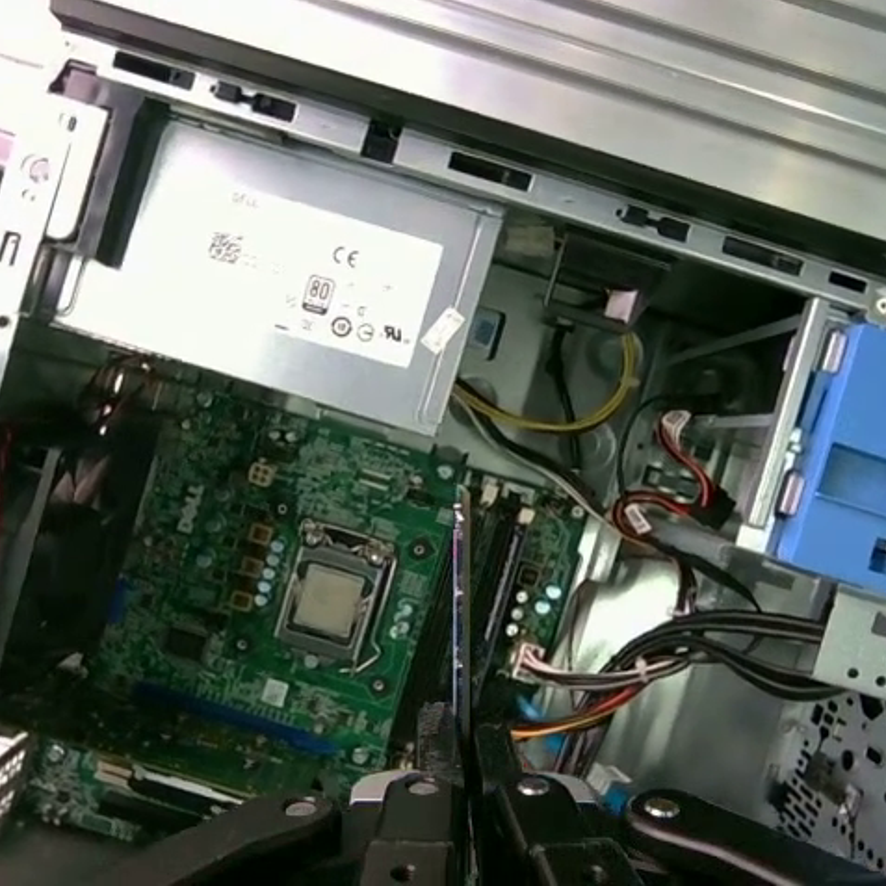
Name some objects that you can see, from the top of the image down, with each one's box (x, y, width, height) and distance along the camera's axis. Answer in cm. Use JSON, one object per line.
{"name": "green motherboard", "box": [17, 390, 566, 450], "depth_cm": 38.6}
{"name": "CPU processor", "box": [277, 520, 119, 143], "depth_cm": 38.1}

